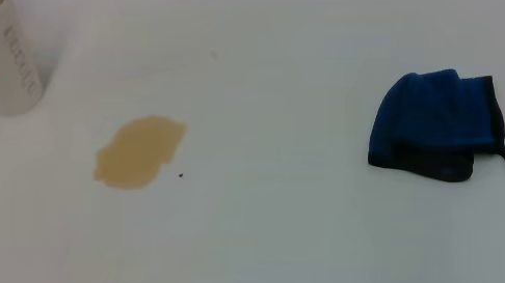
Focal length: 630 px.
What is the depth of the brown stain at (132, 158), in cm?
65.0
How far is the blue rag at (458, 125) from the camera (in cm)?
61.1
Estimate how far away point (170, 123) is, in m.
0.641
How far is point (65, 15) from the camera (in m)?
0.737
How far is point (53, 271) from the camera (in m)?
0.554
